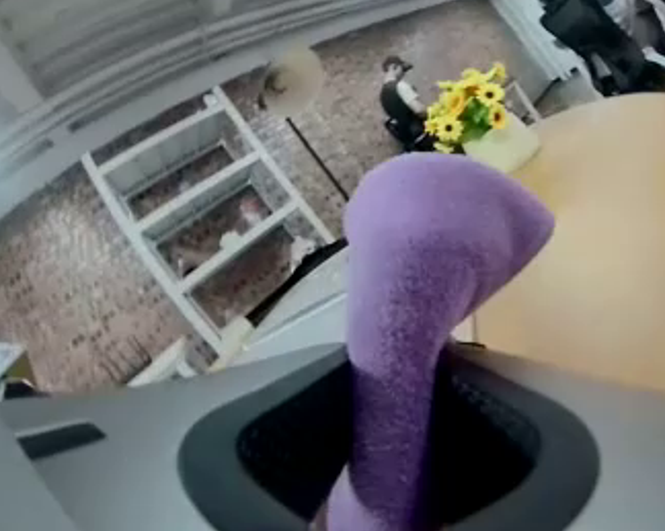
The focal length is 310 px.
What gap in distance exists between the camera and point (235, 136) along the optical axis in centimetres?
254.2

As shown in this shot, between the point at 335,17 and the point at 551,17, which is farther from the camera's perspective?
the point at 335,17

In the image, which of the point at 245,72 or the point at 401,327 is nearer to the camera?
the point at 401,327

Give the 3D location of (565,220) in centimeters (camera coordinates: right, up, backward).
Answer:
(20.7, 3.1, -22.8)

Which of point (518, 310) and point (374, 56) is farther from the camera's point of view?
point (374, 56)

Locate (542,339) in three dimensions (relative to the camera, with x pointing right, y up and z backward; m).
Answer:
(0.125, -0.052, -0.166)

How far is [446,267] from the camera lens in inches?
3.25

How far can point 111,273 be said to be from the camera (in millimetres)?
2265

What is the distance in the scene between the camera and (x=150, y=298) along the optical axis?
2344 millimetres

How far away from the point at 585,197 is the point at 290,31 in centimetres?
351.6

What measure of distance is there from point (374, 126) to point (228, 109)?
5.309 feet

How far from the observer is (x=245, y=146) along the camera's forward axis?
2569 millimetres

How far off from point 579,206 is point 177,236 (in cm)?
262.0

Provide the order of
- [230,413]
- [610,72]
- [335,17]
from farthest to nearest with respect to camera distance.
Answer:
[335,17] → [610,72] → [230,413]

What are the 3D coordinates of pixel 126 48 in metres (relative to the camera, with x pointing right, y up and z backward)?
(-1.893, 1.721, -2.062)

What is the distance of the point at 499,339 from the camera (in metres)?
0.198

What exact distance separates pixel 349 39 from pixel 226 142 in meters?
1.939

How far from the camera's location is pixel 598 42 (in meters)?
0.996

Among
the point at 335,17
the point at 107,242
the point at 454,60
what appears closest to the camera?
the point at 107,242

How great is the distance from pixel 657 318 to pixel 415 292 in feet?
0.466

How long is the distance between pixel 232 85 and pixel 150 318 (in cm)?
214.3

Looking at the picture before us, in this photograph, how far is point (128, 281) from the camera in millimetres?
2301

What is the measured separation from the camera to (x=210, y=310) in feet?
8.072
